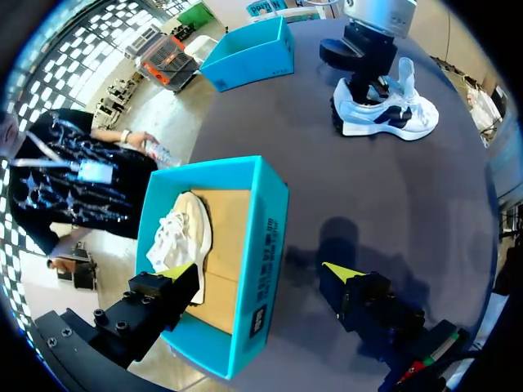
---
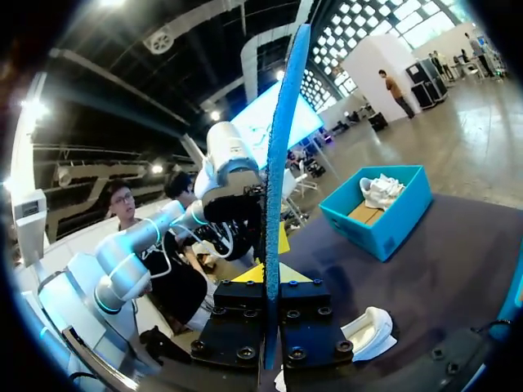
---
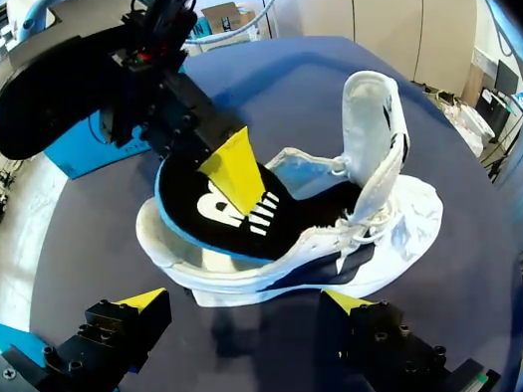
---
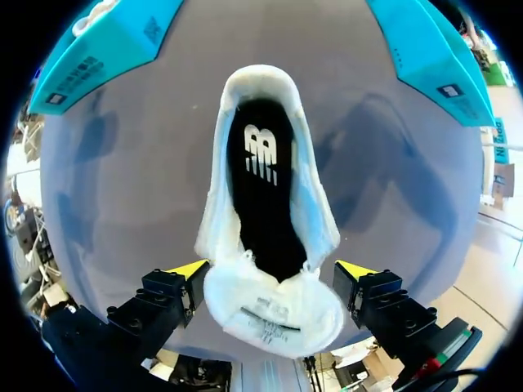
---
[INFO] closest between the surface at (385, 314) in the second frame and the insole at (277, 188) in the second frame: The insole at (277, 188) in the second frame.
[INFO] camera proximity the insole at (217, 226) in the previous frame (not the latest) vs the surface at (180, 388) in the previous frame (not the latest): The insole at (217, 226) in the previous frame (not the latest).
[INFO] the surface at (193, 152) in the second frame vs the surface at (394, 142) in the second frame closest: The surface at (394, 142) in the second frame.
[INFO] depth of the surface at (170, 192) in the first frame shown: 40.1 centimetres.
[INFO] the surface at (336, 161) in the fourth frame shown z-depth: 21.1 centimetres.
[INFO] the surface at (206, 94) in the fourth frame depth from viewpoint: 17.5 centimetres.
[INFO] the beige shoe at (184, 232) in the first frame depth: 35.2 centimetres.
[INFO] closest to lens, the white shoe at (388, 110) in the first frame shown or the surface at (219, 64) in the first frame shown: The white shoe at (388, 110) in the first frame shown.
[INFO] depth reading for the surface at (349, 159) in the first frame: 32.0 centimetres.
